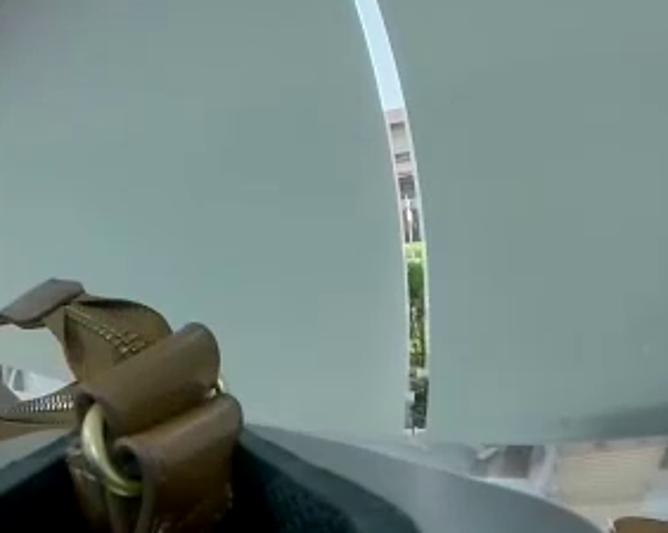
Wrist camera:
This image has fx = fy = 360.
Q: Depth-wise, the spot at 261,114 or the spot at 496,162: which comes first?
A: The spot at 496,162, it seems.
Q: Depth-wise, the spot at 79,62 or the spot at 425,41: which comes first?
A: The spot at 425,41, it seems.
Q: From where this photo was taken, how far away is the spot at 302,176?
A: Roughly 68.2 cm from the viewpoint.
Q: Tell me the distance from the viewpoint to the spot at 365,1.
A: It's about 61.7 cm away.
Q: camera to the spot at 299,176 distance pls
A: 68.1 cm, roughly.
